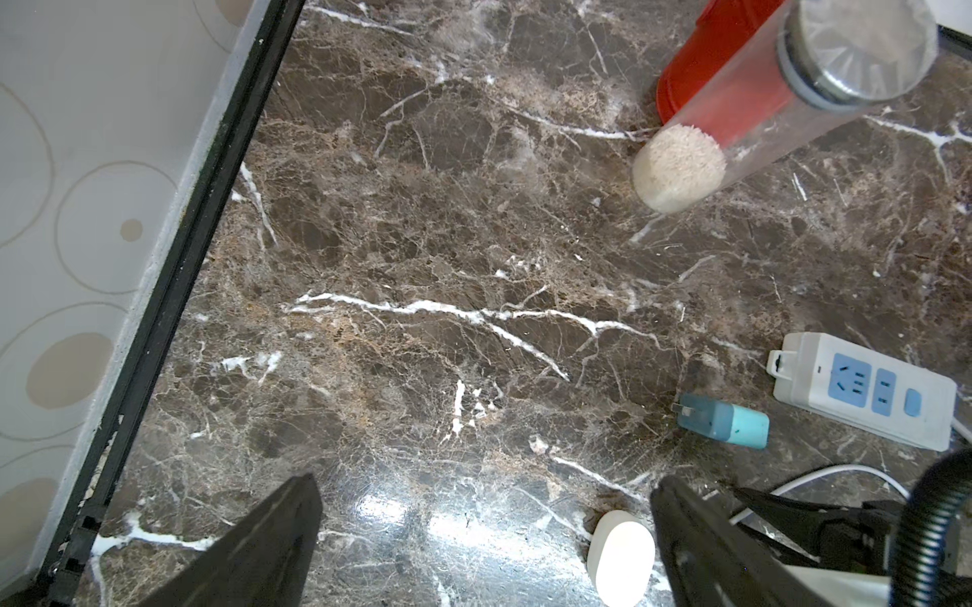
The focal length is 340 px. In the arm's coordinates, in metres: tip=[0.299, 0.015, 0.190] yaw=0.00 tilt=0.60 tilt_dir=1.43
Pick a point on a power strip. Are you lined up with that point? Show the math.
Power strip: at (862, 388)
Spot straight below the gripper: (461, 399)
Gap right in the image ≈ 0.321 m
Gap up in the image ≈ 0.006 m
Image right, in the arm's axes = (cos(yaw), sin(yaw)) = (cos(0.00), sin(0.00)) = (1.000, 0.000)
Image up, in the arm's axes = (-sin(yaw), cos(yaw)) = (0.000, 1.000)
Move = gap right × image right + gap up × image up = 0.321 × (1.000, 0.000) + 0.006 × (0.000, 1.000) = (0.321, 0.006) m
Target = tip + move = (0.299, 0.015) + (0.321, 0.006) = (0.620, 0.021) m
Length of the move = √(0.321² + 0.006²) = 0.321 m
Lined up (within 0.02 m)? 0.321 ≥ 0.02, so no
